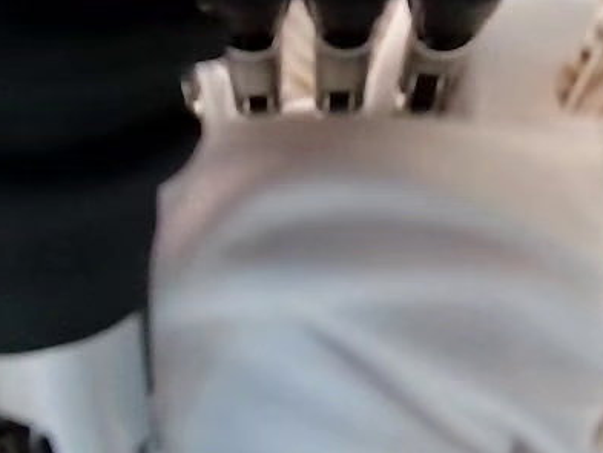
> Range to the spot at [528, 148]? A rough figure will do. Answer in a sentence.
The distance from the camera to the spot at [528, 148] is 5 inches.
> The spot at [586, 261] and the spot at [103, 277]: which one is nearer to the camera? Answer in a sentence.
Between the spot at [586, 261] and the spot at [103, 277], the one that comes first in depth is the spot at [103, 277].
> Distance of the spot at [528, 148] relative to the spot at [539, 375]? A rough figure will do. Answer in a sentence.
The distance separating the spot at [539, 375] and the spot at [528, 148] is roughly 2 inches.
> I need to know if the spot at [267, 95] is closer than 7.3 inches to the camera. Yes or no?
Yes.
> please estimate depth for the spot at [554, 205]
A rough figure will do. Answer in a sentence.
The range from the camera to the spot at [554, 205] is 5 inches.
